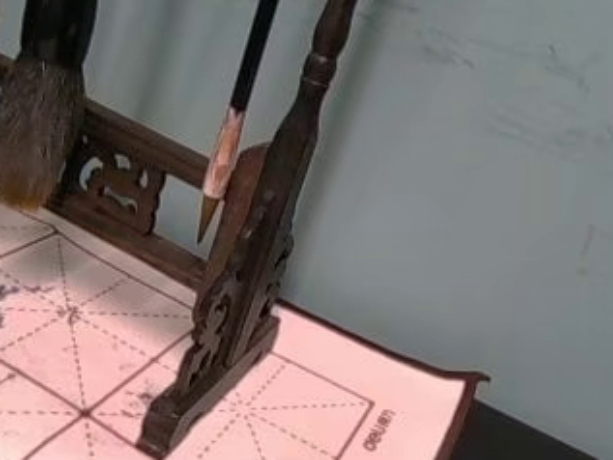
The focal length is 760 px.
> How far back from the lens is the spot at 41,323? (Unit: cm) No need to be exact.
I'd say 36 cm.
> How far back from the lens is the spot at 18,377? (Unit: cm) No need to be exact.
I'd say 33 cm.
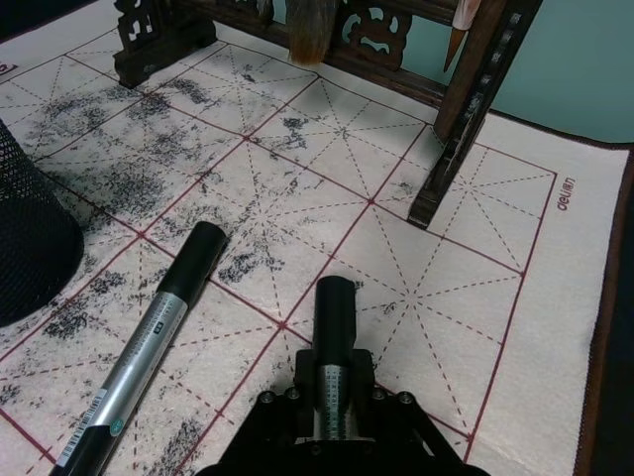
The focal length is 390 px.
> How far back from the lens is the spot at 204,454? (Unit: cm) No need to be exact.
I'd say 16 cm.
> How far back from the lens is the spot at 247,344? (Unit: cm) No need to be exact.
I'd say 19 cm.
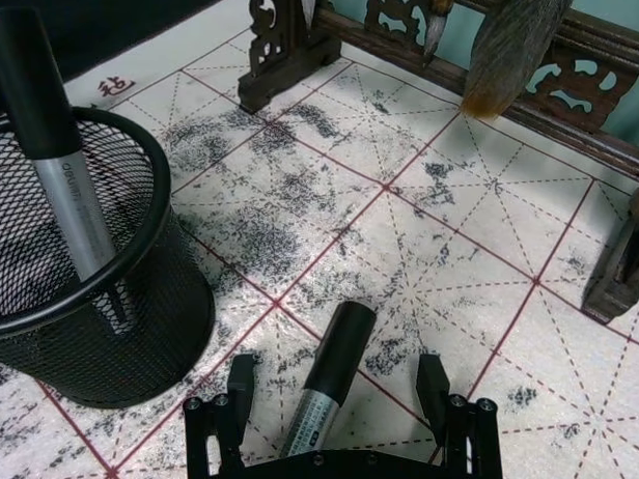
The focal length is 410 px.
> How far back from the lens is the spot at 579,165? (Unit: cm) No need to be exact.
I'd say 27 cm.
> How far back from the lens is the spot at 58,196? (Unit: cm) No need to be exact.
I'd say 14 cm.
